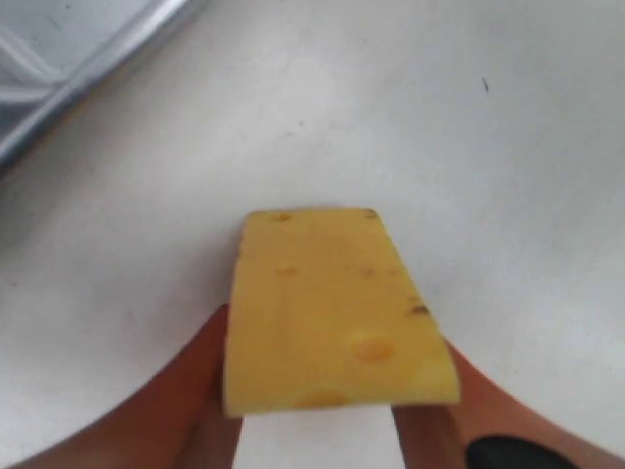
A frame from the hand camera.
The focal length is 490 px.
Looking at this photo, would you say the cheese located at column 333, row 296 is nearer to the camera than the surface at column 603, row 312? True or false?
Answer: true
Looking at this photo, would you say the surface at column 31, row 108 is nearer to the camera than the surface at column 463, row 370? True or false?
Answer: false
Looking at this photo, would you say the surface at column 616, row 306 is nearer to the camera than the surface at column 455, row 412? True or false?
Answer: false
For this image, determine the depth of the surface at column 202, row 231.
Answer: around 12.4cm
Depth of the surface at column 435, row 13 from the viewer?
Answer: around 13.4cm
